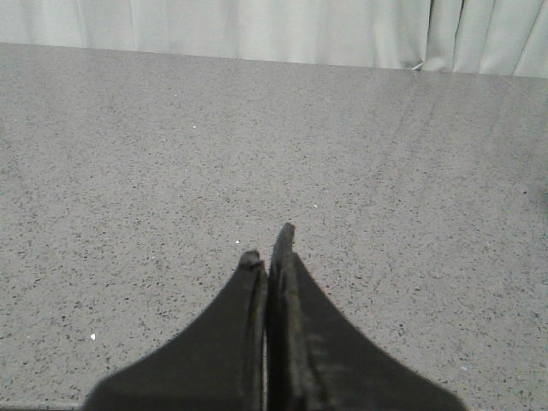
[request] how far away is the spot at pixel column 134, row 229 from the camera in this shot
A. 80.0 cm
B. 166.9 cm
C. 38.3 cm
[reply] C. 38.3 cm
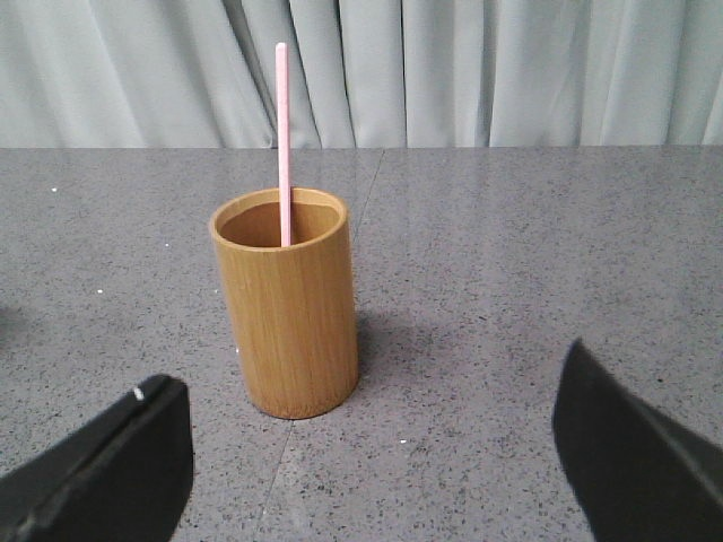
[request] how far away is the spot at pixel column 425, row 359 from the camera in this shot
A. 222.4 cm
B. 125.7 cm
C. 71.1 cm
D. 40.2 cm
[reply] D. 40.2 cm
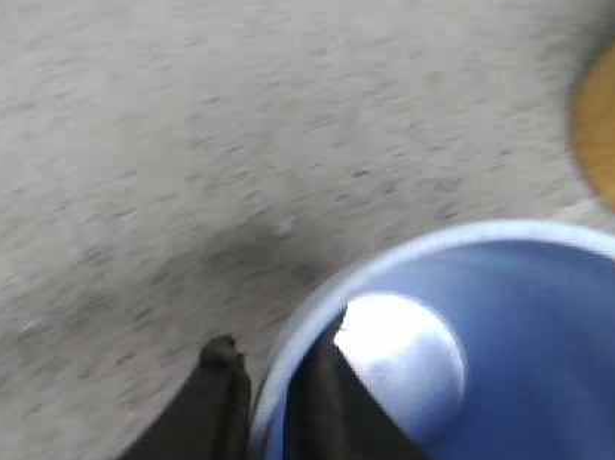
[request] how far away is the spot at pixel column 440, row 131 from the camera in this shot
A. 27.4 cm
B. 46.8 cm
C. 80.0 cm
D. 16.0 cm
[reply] A. 27.4 cm
